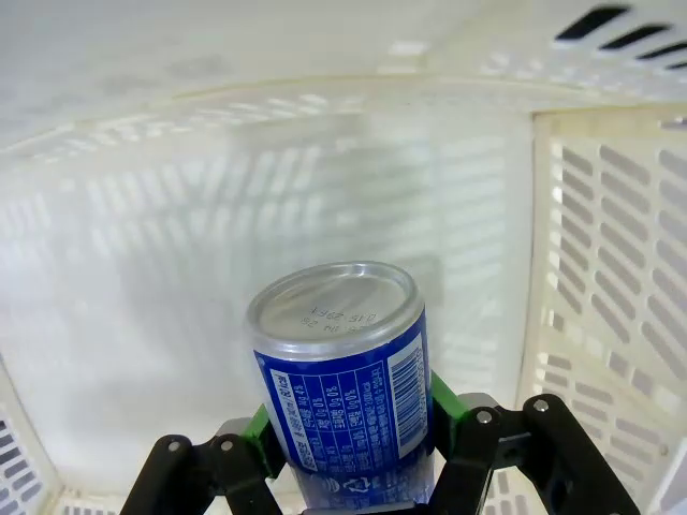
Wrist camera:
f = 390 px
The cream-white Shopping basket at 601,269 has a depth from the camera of 15.8cm.
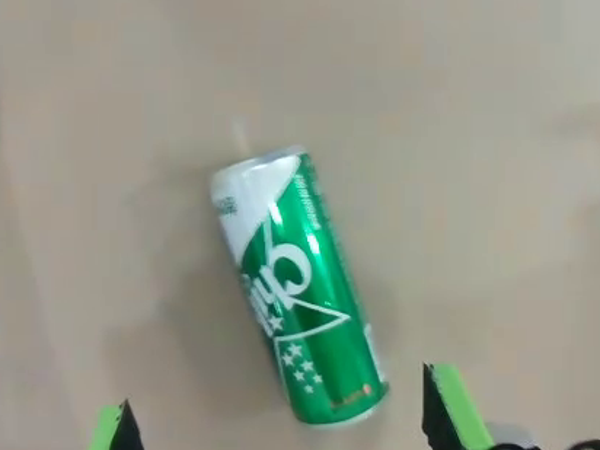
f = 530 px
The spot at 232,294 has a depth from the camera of 28.2cm.
